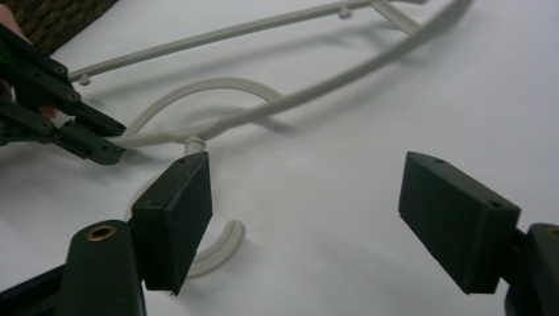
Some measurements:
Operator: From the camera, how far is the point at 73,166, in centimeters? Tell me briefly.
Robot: 23.7 cm.
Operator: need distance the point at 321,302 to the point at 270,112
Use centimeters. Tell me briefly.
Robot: Around 12.8 cm.
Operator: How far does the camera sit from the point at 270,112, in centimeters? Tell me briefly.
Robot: Maybe 21.0 cm.
